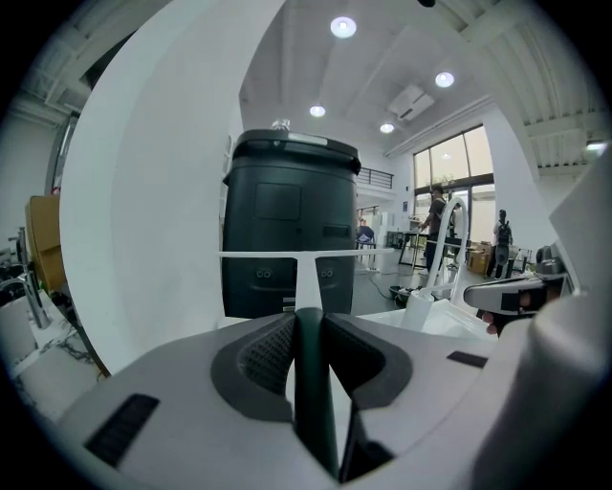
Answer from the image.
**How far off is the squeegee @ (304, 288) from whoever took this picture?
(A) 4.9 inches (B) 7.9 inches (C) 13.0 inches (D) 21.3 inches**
(A)

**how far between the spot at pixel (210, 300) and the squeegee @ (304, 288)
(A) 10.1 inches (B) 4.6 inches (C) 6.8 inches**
(A)

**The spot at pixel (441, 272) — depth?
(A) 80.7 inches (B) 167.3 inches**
(A)

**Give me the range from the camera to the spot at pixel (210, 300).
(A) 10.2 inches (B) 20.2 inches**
(A)

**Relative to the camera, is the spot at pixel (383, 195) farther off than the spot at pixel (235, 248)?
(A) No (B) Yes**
(B)

